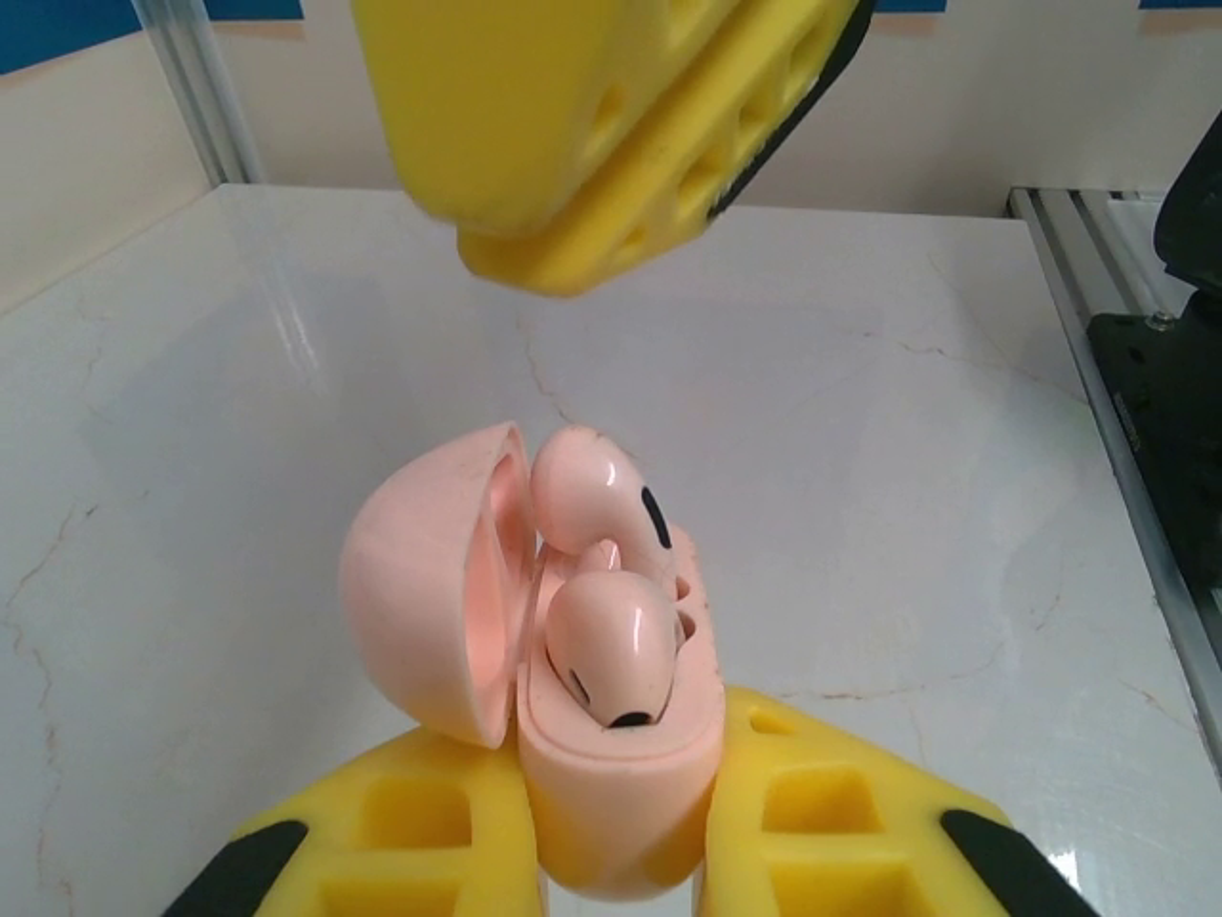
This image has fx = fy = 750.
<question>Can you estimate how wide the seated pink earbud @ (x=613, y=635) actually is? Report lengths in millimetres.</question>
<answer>Maybe 14 mm.</answer>
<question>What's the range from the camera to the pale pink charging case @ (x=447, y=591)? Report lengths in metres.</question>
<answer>About 0.069 m from the camera.</answer>
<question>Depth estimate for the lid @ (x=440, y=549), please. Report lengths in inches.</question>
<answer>Looks like 2.8 in.</answer>
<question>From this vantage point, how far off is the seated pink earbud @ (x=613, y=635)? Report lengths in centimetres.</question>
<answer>Depth: 7.4 cm.</answer>
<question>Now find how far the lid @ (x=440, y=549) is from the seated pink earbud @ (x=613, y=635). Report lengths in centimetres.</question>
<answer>My estimate is 1.9 cm.</answer>
